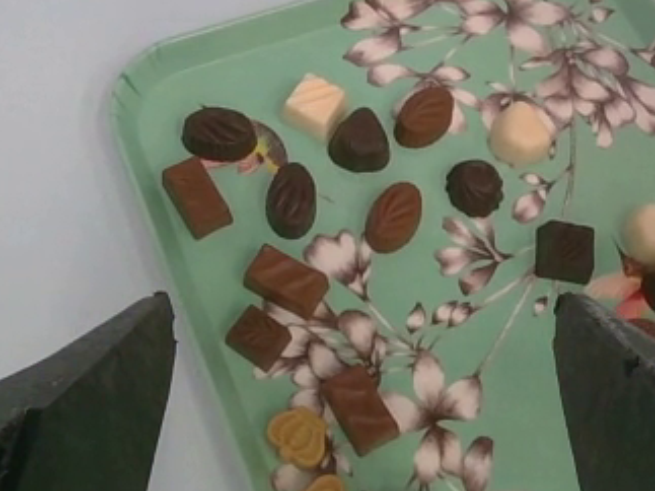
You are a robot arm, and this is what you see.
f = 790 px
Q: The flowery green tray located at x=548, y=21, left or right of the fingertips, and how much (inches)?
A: Probably 4.1in to the right.
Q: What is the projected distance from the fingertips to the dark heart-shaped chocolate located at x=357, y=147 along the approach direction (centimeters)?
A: Roughly 19.1cm.
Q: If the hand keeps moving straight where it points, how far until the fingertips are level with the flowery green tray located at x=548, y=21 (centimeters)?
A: Close to 29.3cm.
